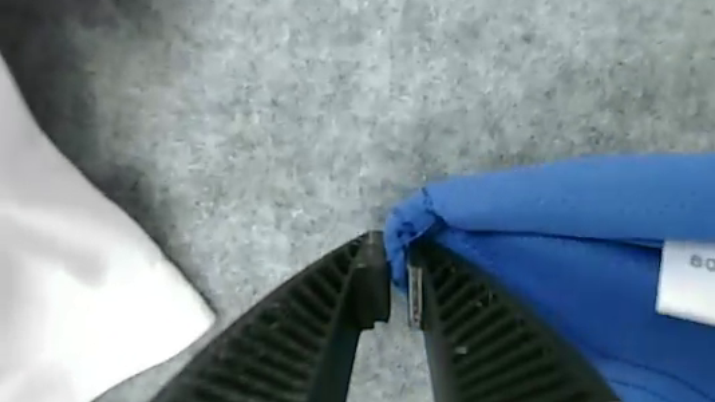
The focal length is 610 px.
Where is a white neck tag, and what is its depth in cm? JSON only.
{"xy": [703, 283], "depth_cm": 11.0}
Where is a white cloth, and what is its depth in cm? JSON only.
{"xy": [67, 272], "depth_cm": 12.9}
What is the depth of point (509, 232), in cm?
11.9
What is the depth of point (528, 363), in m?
0.088
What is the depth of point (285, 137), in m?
0.125
